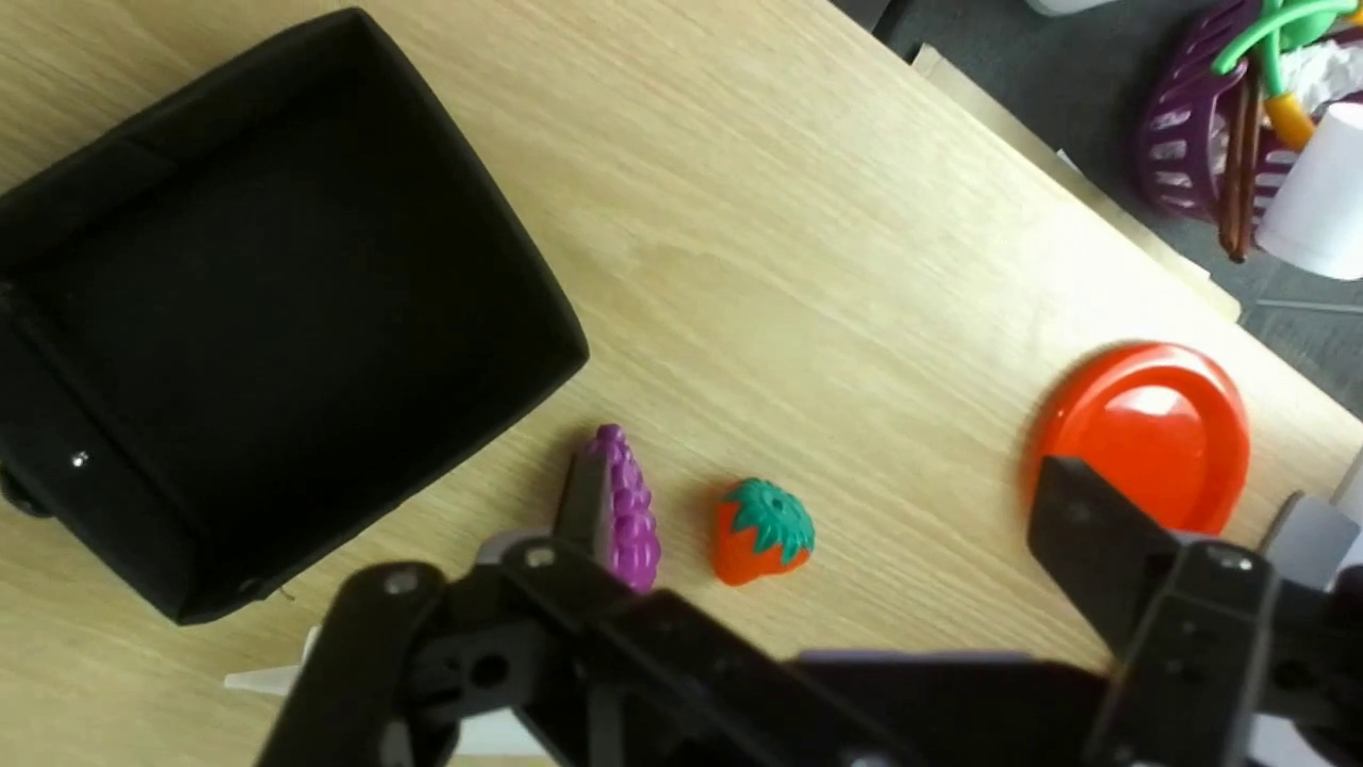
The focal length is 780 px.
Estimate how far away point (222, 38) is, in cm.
28.0
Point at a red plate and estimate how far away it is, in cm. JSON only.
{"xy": [1155, 437], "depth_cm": 42.2}
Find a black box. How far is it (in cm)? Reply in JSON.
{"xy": [245, 299], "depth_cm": 29.6}
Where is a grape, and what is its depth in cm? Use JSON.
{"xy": [637, 534], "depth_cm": 31.7}
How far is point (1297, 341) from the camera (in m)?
0.81
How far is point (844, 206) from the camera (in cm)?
35.5
